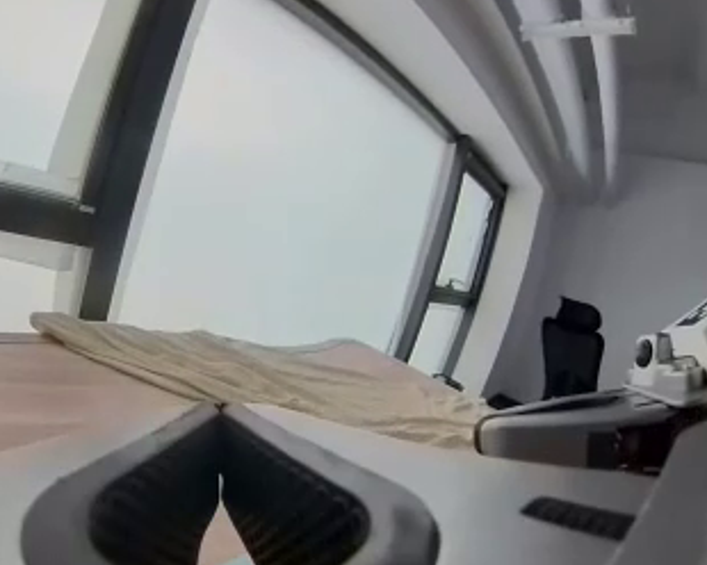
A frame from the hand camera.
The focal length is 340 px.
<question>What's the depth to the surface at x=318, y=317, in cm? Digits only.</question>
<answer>150</answer>
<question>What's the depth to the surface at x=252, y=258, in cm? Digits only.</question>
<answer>113</answer>
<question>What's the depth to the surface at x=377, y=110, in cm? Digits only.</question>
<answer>144</answer>
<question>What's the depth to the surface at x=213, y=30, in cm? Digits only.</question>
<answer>78</answer>
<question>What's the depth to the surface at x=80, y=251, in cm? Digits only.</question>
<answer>64</answer>
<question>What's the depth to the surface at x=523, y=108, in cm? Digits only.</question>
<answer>192</answer>
